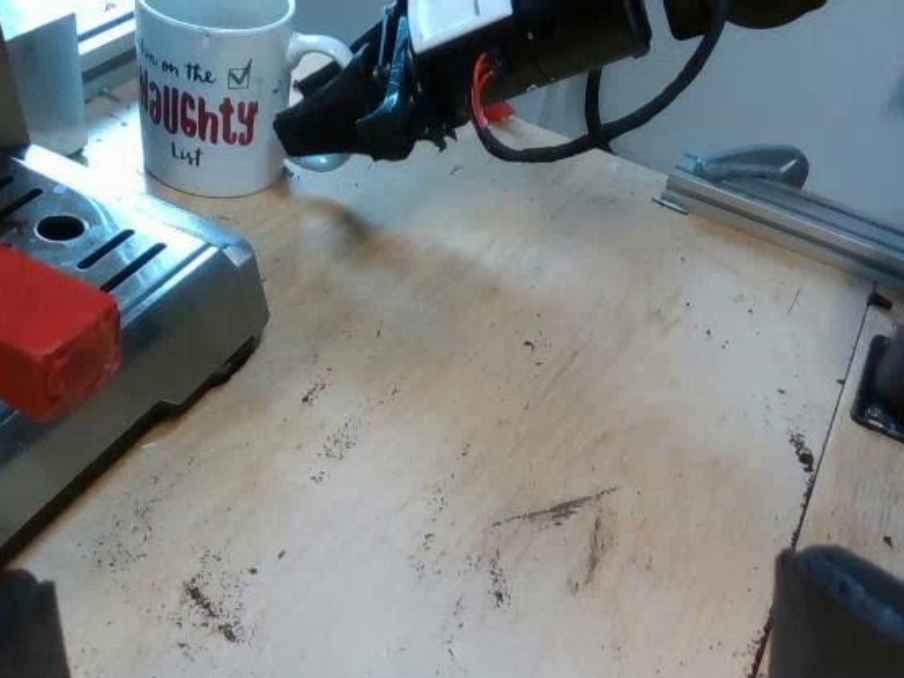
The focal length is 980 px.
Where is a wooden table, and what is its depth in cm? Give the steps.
Position in the image: (514, 423)
Edges: (121, 461), (815, 461)
Apparent span = 815 - 121 = 694 px
True span ~ 31.2 cm
Distance from the camera = focal length * true span / apparent span = 980 * 31.2 / 694 = 44.1 cm
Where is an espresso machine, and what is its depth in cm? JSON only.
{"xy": [140, 285], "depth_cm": 38.6}
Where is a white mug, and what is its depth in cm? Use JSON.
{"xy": [210, 98], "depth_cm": 50.2}
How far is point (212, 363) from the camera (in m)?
0.420
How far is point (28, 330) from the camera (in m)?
0.166
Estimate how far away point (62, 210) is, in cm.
41.7
